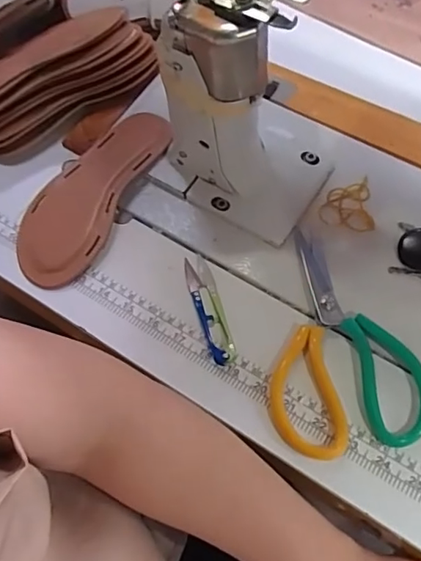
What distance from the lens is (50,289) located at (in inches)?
17.89

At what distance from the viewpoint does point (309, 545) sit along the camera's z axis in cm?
35.3

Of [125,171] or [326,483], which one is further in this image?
[125,171]

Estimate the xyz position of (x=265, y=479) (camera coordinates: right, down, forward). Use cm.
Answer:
(3.7, 13.6, 36.7)

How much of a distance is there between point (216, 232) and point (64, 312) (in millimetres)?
147

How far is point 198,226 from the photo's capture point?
0.484 meters

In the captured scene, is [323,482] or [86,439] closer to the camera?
[86,439]

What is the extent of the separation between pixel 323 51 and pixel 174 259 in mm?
330

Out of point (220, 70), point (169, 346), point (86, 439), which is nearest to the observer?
point (86, 439)

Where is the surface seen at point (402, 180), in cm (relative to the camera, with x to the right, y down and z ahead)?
(17.4, -9.1, 49.1)

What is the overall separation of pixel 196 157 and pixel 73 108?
0.148 m

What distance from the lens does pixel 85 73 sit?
51.8 cm

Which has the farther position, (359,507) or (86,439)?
(359,507)

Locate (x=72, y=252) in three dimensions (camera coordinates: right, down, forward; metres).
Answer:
(-0.116, -0.023, 0.457)

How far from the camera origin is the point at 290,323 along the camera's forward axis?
1.450 feet

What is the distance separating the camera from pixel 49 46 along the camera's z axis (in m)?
0.513

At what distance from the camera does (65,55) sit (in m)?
0.509

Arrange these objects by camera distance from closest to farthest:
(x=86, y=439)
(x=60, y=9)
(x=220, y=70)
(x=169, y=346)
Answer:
(x=86, y=439), (x=220, y=70), (x=169, y=346), (x=60, y=9)

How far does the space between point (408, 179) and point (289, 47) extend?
232mm

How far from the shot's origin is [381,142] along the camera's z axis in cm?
51.4

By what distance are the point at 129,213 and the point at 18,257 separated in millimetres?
104

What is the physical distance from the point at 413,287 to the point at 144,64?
32.7cm

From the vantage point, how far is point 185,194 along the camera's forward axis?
49.4 centimetres
